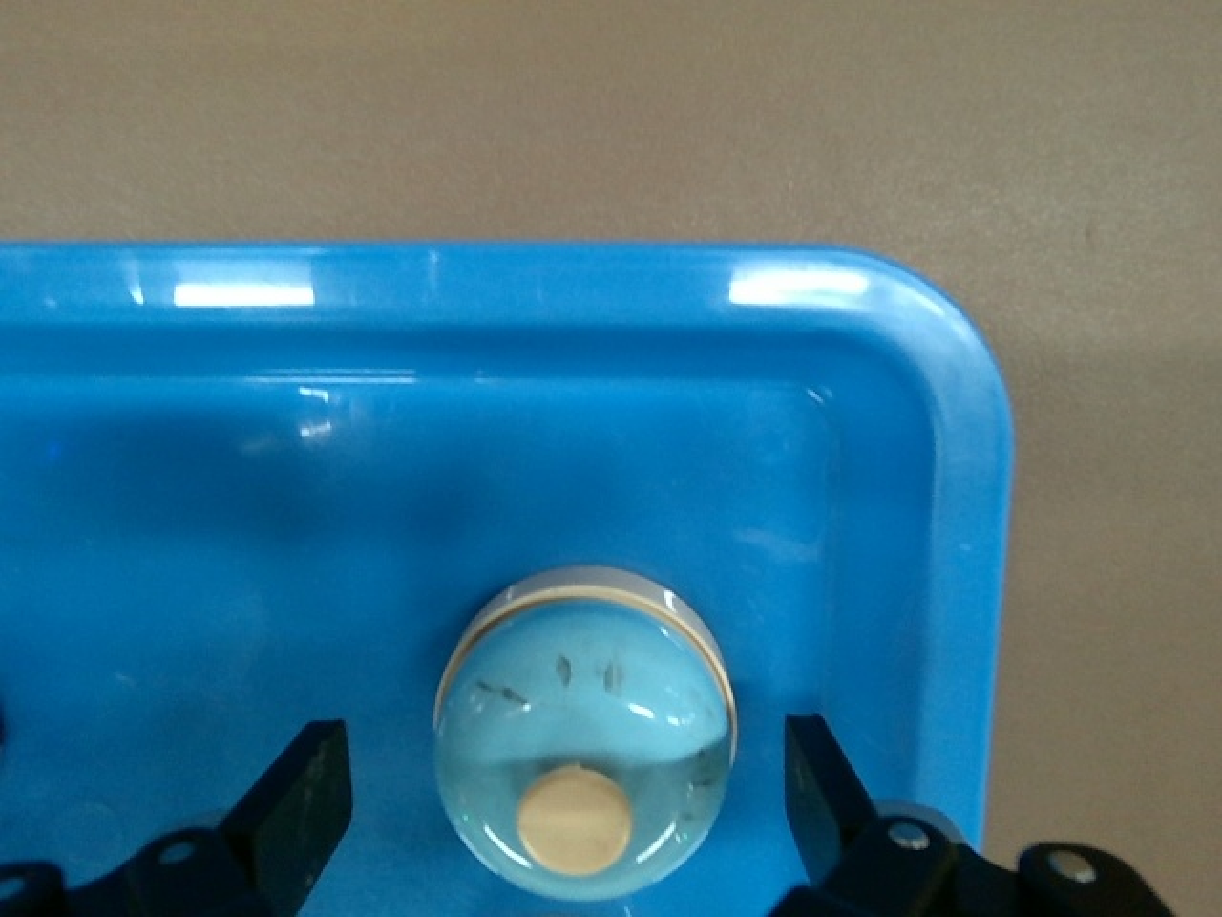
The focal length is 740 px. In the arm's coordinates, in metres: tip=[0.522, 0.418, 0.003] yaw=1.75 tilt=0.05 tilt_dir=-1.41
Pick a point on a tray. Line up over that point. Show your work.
Tray: at (281, 457)
Spot straight below the gripper: (566, 730)
Offset right in the image ≈ -0.061 m
Offset up in the image ≈ 0.062 m
Image right, in the arm's axes = (cos(yaw), sin(yaw)) = (cos(1.75), sin(1.75)) = (-0.178, 0.984)
Image up, in the arm's axes = (-sin(yaw), cos(yaw)) = (-0.984, -0.178)
Move = offset right * image right + offset up * image up = -0.061 * (-0.178, 0.984) + 0.062 * (-0.984, -0.178) = (-0.050, -0.071) m
Target = tip + move = (0.522, 0.418) + (-0.050, -0.071) = (0.472, 0.347) m
Length of the move = sqrt((-0.050)^2 + (-0.071)^2) = 0.087 m
Lined up already (within 0.02 m)? 0.087 >= 0.02, so no
